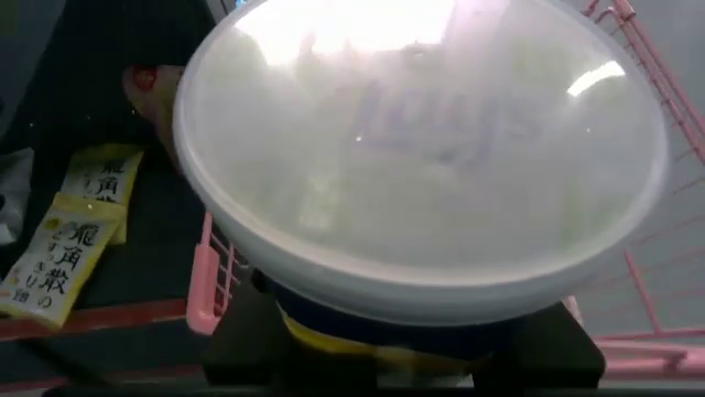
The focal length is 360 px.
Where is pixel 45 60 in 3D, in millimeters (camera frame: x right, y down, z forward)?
(-419, -193, 496)

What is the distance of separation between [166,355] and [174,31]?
756 millimetres

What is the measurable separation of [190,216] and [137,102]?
18.9cm

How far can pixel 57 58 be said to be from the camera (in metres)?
0.494

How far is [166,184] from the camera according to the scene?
0.621 meters

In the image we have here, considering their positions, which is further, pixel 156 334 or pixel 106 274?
pixel 156 334

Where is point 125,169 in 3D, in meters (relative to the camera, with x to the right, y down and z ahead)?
(-0.388, -0.054, 0.620)

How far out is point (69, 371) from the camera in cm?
87.6

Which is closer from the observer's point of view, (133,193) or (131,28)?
(131,28)

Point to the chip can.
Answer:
[424, 154]

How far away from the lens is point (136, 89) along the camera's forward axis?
0.494 meters

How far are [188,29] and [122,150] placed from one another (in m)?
0.298

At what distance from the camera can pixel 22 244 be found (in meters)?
0.581

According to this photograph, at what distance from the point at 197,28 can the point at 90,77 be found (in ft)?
0.640

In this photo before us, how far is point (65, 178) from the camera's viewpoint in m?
0.622

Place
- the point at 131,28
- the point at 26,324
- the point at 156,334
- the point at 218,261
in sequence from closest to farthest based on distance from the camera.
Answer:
the point at 218,261 < the point at 131,28 < the point at 26,324 < the point at 156,334

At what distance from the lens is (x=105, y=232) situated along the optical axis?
1.853ft

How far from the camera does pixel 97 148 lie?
0.650 m
